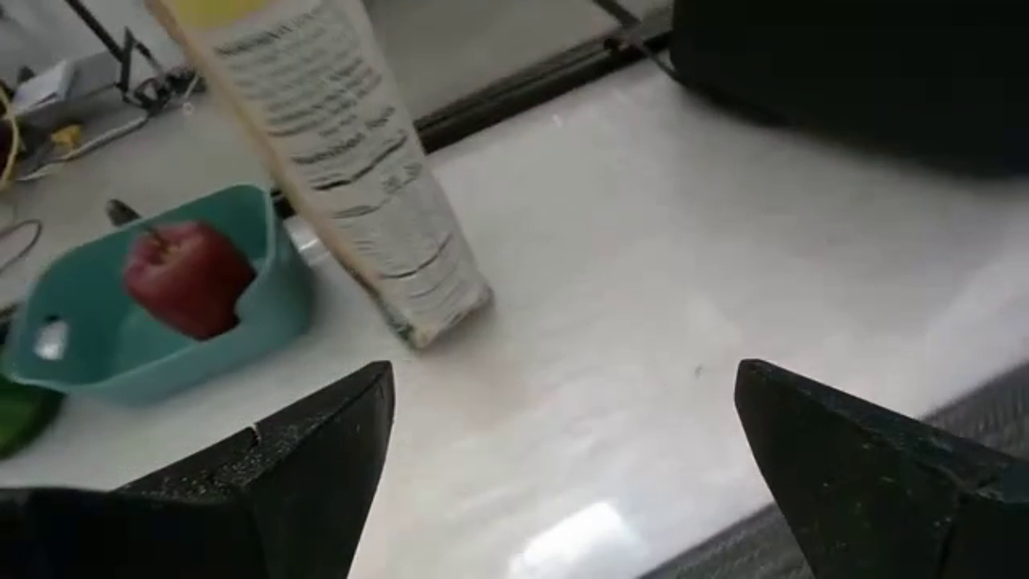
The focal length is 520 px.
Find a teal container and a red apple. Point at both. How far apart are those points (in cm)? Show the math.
Teal container: pixel (158, 364), depth ≈ 29.0 cm
Red apple: pixel (187, 275), depth ≈ 27.4 cm
Gap across the image ≈ 5.6 cm
Depth gap = 29.0 - 27.4 = 1.6 cm
Straight-line distance = √(gap across the image² + depth gap²) = √(5.6² + 1.6²) = 5.8 cm
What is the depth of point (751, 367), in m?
0.102
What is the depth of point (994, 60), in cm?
25.2
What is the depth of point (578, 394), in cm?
27.9
